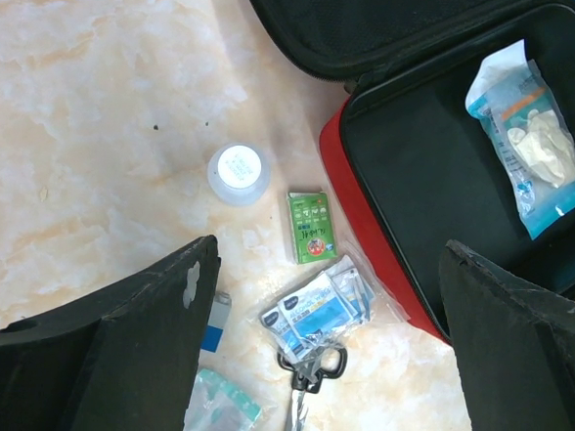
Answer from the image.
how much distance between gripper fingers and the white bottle roughly 0.147 meters
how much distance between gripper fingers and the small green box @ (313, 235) roughly 0.219 meters
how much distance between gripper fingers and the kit roughly 0.228 meters
